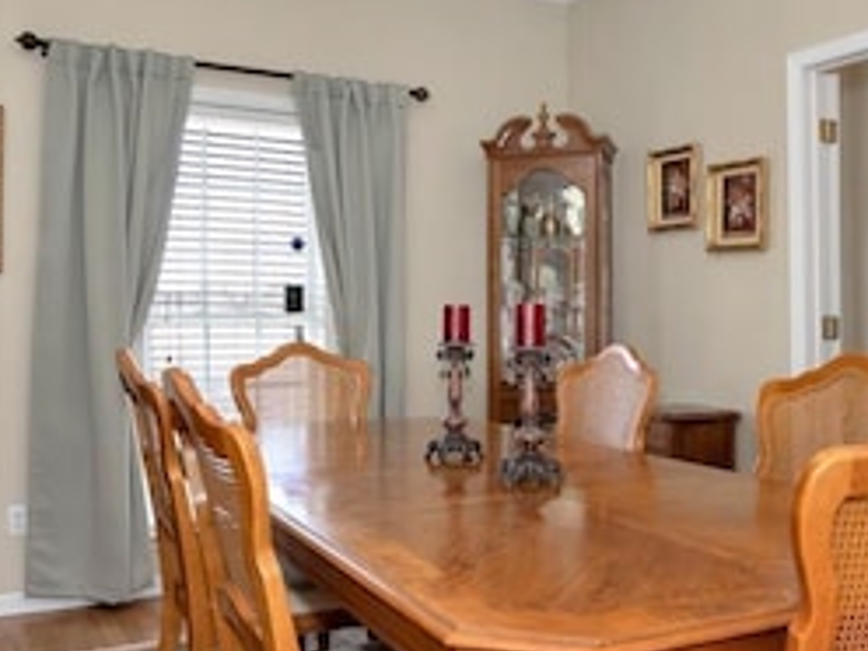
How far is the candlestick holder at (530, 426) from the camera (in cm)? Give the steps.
Endpoints: (530, 348), (530, 490)
True size: about 30.0 cm
Size in the image = 490 - 348 = 142 px
Focal length: about 1000 px
Depth = focal length * true size / size in the image = 1000 * 30.0 / 142 = 211.3 cm
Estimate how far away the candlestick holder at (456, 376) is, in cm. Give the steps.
Endpoints: (454, 342), (453, 468)
True size: about 29.7 cm
Size in the image = sqrt((454 - 453)^2 + (468 - 342)^2) = 126 px
Depth = focal length * true size / size in the image = 1000 * 29.7 / 126 = 235.7 cm
